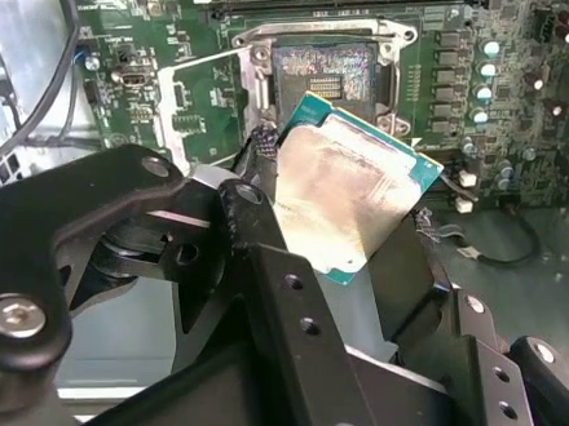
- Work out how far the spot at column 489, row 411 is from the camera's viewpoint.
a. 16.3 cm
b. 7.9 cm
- b.
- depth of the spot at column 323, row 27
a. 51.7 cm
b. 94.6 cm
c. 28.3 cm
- c.
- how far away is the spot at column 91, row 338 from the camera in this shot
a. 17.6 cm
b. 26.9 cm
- b.
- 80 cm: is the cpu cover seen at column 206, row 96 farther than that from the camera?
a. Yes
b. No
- b.
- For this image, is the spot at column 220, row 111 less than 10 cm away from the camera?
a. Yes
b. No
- b.
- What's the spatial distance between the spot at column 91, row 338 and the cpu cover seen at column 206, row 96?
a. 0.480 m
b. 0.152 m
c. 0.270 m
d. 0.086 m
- b.
